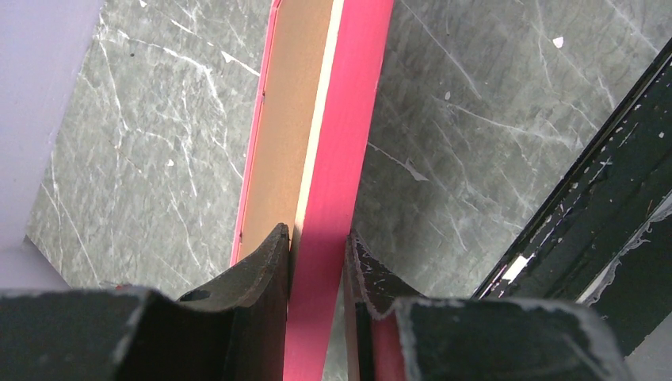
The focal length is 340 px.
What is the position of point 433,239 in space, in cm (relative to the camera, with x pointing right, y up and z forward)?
(10.6, -5.0, 36.5)

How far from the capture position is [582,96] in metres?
0.309

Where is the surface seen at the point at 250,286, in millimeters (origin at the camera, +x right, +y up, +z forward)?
(-20, -23, 82)

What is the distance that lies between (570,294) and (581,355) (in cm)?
35.7

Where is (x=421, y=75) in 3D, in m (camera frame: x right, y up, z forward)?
(0.092, 0.125, 0.365)

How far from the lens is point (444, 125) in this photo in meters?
0.358

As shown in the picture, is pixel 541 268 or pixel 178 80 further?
pixel 178 80

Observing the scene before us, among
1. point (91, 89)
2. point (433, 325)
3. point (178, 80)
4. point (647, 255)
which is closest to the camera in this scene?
point (433, 325)

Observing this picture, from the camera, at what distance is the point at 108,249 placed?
57.2 centimetres

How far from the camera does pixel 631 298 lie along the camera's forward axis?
29.5cm

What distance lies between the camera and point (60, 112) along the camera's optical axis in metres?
0.608

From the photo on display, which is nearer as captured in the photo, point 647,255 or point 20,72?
point 647,255

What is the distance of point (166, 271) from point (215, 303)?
1.699 feet

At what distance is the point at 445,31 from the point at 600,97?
0.156 meters

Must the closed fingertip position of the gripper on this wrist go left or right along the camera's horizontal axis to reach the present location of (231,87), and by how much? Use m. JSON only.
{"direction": "left", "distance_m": 0.135}

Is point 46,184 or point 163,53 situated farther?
point 46,184

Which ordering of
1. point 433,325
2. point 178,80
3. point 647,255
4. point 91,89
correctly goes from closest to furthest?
point 433,325
point 647,255
point 178,80
point 91,89

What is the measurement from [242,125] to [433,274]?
0.998 feet

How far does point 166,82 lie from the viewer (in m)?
0.509

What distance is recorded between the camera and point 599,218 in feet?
1.004

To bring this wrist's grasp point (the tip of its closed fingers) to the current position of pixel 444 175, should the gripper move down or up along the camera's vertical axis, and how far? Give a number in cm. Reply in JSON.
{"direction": "up", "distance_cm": 3.6}

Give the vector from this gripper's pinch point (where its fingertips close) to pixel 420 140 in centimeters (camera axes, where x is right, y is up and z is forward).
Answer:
(9.8, 7.4, 21.8)

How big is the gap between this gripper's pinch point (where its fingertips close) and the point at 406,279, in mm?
256

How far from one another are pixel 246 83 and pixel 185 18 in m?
0.151

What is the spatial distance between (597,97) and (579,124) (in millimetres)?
27

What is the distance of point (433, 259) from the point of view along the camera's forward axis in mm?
367

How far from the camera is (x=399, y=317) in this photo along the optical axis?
4.1cm
